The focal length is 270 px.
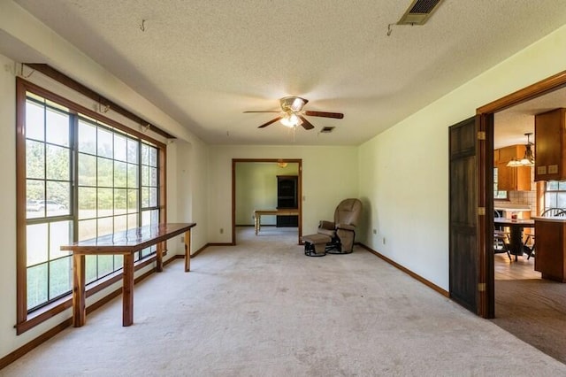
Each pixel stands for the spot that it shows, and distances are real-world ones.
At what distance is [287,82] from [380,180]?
3197 millimetres

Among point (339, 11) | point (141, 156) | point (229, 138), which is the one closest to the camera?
point (339, 11)

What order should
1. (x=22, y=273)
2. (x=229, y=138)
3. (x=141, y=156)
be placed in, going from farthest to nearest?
1. (x=229, y=138)
2. (x=141, y=156)
3. (x=22, y=273)

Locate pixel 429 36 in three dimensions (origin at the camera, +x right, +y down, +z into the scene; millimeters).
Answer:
(1049, -1087, 1937)

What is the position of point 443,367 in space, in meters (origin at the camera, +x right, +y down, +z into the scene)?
(1.11, 1.23, 1.86)

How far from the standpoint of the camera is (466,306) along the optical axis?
2781mm

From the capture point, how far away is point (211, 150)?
632 centimetres

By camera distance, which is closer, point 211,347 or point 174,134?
point 211,347

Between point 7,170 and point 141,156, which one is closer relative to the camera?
point 7,170

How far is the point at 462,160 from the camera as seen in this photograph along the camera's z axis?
9.34 ft

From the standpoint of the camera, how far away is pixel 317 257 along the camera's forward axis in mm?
5098

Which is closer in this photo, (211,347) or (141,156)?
(211,347)

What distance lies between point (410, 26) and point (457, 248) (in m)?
2.32

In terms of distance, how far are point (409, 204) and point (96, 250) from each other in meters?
3.93

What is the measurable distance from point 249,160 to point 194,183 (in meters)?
1.53

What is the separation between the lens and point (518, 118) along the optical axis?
4004 mm

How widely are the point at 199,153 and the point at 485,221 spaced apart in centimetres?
485

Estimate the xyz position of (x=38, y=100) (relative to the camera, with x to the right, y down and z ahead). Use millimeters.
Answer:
(-2062, -742, 2277)

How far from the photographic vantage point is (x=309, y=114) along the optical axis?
310 centimetres

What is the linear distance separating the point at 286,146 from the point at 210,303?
4144 mm

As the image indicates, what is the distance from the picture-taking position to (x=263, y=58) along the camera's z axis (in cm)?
225

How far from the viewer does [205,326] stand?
2.46 m

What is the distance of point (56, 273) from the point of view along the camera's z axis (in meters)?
2.50
